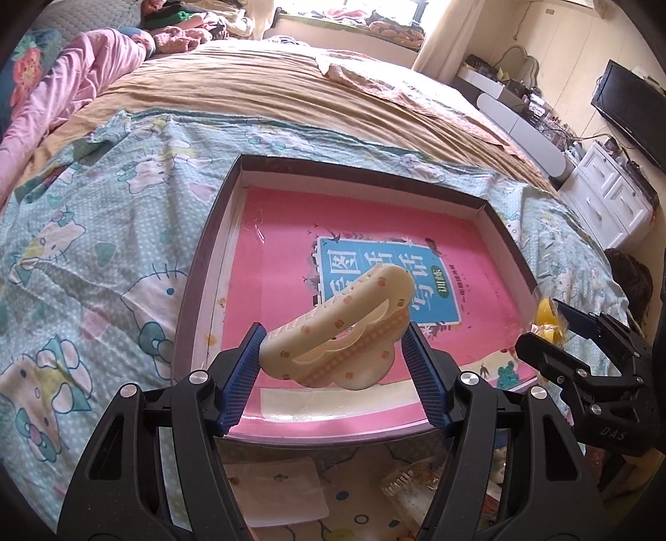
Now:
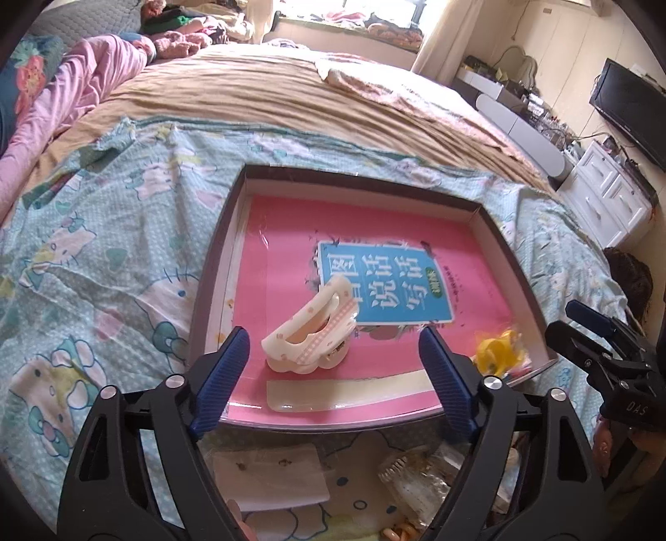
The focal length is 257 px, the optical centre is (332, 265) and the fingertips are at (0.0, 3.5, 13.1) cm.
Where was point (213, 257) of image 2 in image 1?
[204, 253]
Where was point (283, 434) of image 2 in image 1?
[278, 448]
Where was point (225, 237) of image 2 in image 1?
[218, 232]
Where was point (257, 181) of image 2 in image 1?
[253, 173]
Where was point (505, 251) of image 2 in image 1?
[512, 250]
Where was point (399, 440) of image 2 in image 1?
[405, 450]
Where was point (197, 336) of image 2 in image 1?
[184, 337]
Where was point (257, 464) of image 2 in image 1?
[251, 479]
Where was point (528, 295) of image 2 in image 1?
[535, 296]
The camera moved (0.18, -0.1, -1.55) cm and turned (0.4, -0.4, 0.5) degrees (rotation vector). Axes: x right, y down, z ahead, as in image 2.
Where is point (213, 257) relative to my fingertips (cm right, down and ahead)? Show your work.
In image 1: (204, 253)
Lens distortion: small
Corrected for the turn = (204, 253) rotated by (-0.4, 0.4, -0.5) degrees = (206, 256)
Disparity in x = 206 − 213 = -7 px, too small to triangulate
Depth ≈ 16.5 cm
Right of the camera ≈ -8.2 cm
Down from the camera ≈ -0.6 cm
Offset = (right, down, depth) − fingertips = (-8.2, -0.6, 16.5) − (0.0, 3.5, 13.1) = (-8.2, -4.1, 3.4) cm
Between the fingers? no
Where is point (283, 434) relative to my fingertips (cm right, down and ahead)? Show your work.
In image 1: (278, 448)
Lens distortion: too large to triangulate
Depth ≈ 13.2 cm
Right of the camera ≈ -3.0 cm
Down from the camera ≈ 10.4 cm
Offset = (right, down, depth) − fingertips = (-3.0, 10.4, 13.2) − (0.0, 3.5, 13.1) = (-3.0, 6.9, 0.1) cm
Between the fingers? no
